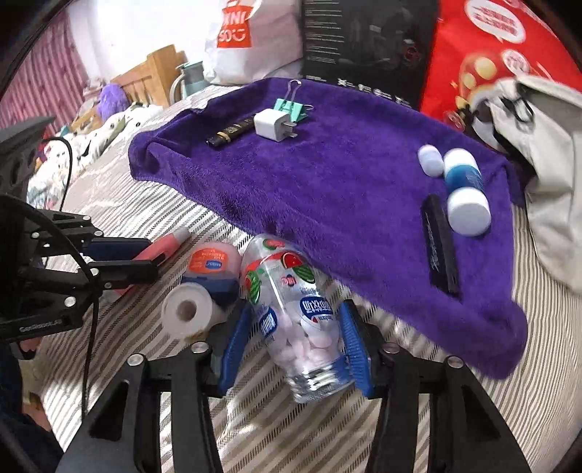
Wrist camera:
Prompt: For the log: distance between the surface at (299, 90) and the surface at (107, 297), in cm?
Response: Roughly 32 cm

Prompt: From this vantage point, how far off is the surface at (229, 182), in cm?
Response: Roughly 13 cm

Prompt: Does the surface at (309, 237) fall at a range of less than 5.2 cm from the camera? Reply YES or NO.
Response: NO

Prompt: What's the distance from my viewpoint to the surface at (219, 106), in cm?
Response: Roughly 22 cm

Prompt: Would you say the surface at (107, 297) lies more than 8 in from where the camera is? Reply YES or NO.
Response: NO

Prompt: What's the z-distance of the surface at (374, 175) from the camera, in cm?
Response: Roughly 18 cm

